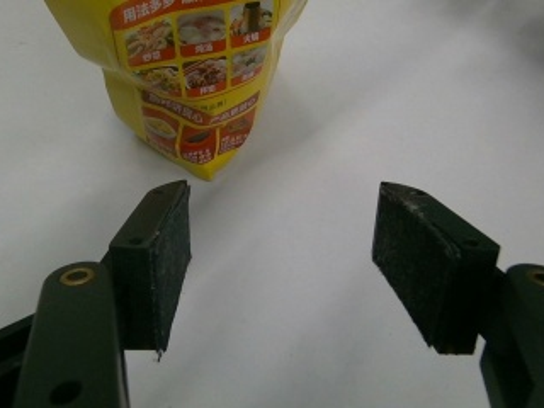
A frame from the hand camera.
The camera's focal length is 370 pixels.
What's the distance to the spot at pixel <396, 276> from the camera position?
Approximately 3.8 in
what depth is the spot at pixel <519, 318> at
Approximately 2.5 in
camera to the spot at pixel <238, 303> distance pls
Approximately 6.2 in
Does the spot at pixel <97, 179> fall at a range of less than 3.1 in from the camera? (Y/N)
N
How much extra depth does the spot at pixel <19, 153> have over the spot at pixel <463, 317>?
Approximately 3.1 in
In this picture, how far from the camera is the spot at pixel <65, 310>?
Approximately 2.3 in
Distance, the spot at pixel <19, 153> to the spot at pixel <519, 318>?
Approximately 7.3 in
